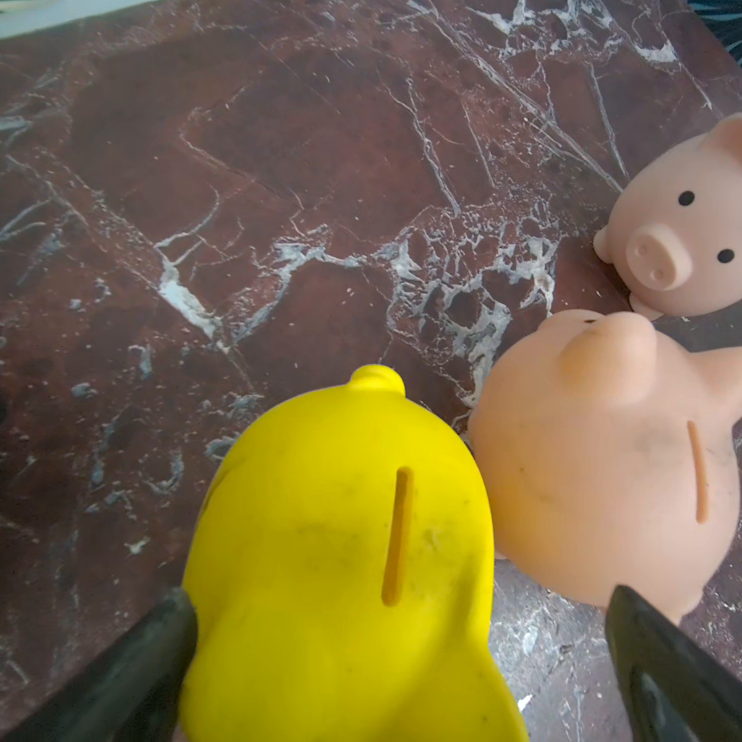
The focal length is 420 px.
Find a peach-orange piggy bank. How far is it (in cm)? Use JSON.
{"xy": [605, 415], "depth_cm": 14.9}
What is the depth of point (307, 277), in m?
0.229
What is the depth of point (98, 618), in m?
0.160
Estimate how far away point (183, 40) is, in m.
0.246
